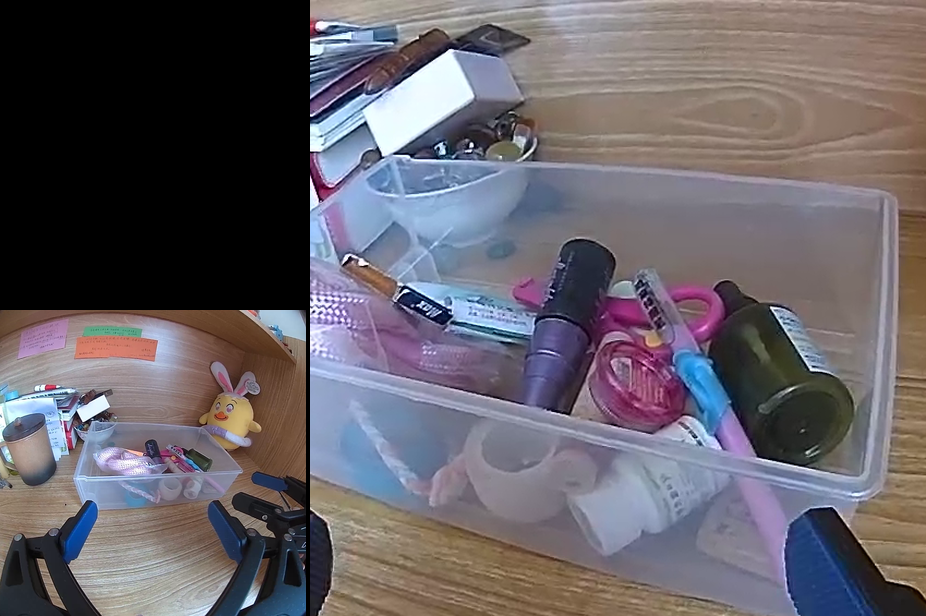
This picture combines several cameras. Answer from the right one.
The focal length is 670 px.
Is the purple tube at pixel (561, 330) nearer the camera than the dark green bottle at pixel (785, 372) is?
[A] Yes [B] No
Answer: [B]
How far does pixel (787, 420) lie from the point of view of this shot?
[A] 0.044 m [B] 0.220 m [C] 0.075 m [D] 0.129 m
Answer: [B]
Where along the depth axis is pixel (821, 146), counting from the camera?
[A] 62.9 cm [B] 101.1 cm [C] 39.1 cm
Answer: [C]
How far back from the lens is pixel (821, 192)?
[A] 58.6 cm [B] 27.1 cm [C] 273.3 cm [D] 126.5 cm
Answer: [B]
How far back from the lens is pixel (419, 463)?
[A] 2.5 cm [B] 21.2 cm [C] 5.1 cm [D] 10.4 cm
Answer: [B]
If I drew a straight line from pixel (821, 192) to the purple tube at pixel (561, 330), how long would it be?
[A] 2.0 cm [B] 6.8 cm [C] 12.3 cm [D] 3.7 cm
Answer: [C]
